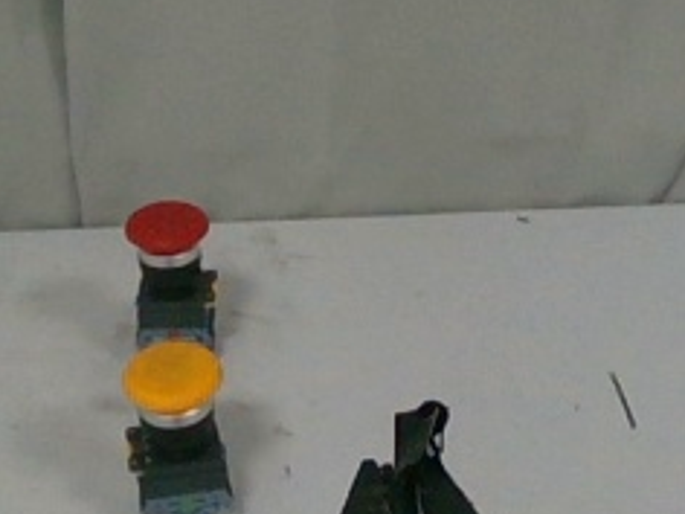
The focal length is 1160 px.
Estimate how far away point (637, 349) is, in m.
0.567
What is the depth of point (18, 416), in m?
0.538
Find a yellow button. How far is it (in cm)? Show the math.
Pixel: (175, 376)
Opposite edges: (123, 377), (219, 377)
Size in pixels = 219 - 123 = 96 px
Physical size ~ 3.7 cm
Distance from the camera = focal length * physical size / size in pixels = 1160 * 3.7 / 96 = 44.7 cm
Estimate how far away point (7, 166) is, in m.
0.638
